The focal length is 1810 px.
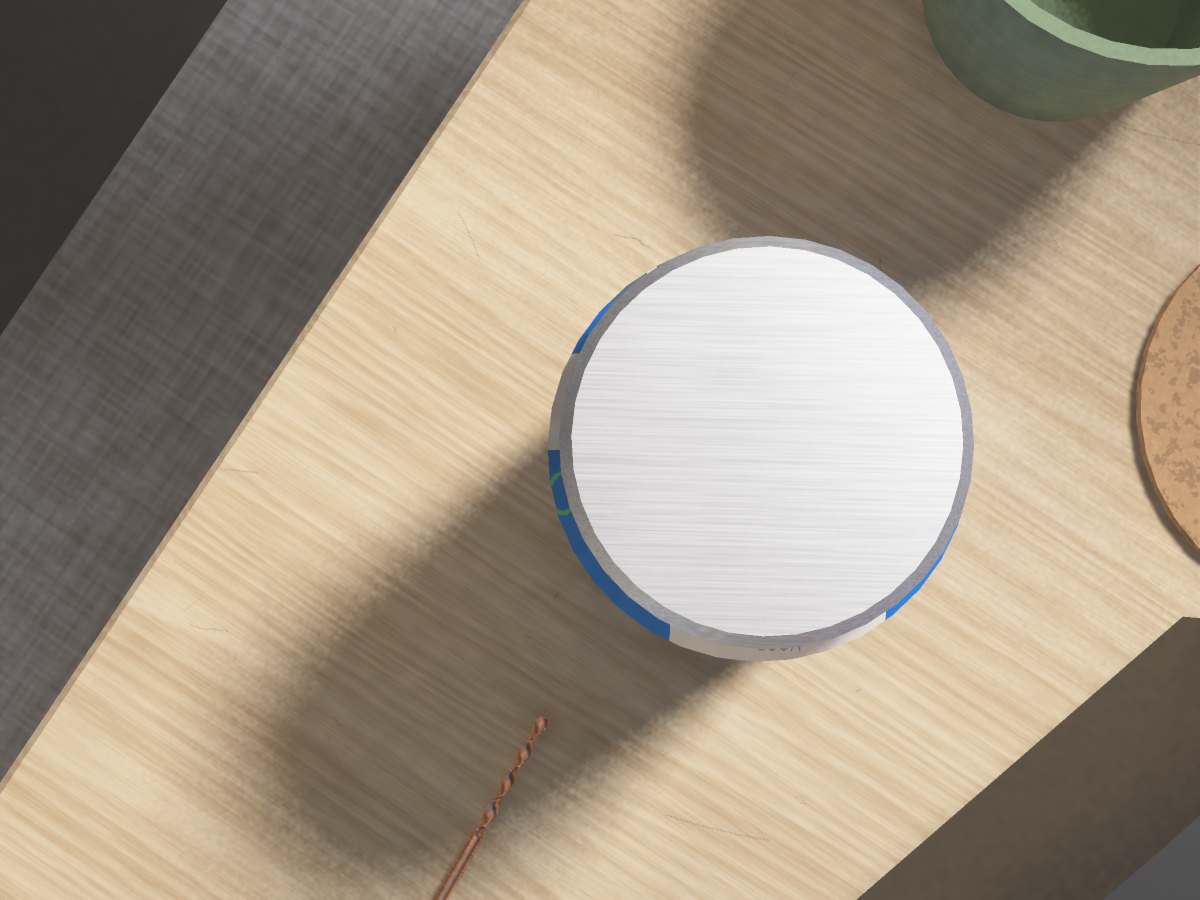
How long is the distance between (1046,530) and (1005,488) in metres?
0.013

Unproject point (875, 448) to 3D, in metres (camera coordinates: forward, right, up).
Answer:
(0.272, 0.041, 0.000)

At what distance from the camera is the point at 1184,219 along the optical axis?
0.409 m

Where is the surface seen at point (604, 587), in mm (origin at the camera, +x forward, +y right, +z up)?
(291, 1, -22)

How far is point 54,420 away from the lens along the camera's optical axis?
1.205 metres

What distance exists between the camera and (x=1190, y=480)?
40.1 cm

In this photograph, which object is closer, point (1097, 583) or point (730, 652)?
point (730, 652)

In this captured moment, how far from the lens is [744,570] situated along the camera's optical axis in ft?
0.889

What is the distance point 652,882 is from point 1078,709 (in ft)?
0.335

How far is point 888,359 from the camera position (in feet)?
0.894

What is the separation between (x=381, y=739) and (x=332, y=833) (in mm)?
24

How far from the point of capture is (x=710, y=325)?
27.4 centimetres

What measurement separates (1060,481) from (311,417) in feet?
0.558

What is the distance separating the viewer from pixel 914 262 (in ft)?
1.346

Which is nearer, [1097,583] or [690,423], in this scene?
[690,423]

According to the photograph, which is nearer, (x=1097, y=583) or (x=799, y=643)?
(x=799, y=643)

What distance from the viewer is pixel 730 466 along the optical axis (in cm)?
27.2

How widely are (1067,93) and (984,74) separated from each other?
25 mm

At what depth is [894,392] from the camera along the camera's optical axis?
27.2cm

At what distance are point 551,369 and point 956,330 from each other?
0.302 feet

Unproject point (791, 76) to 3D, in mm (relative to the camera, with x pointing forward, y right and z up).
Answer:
(414, 44, 86)
